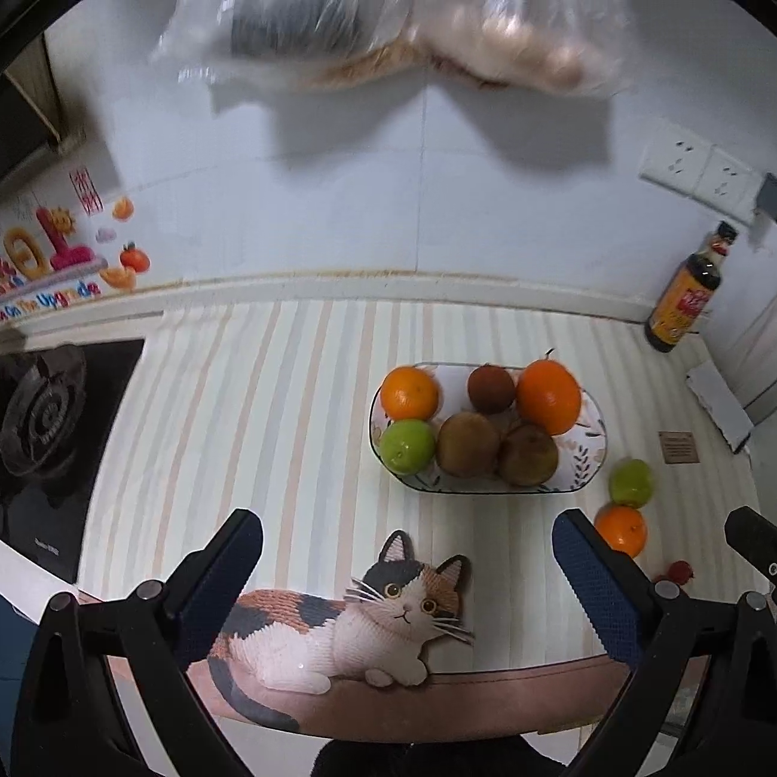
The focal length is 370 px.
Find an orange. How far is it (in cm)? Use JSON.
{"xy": [407, 392], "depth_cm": 36.8}
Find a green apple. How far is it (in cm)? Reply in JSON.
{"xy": [407, 443], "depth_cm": 33.6}
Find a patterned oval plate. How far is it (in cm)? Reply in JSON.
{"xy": [583, 446], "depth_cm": 39.3}
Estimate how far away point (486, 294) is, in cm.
50.1
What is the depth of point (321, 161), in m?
0.333
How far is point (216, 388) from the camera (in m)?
0.437
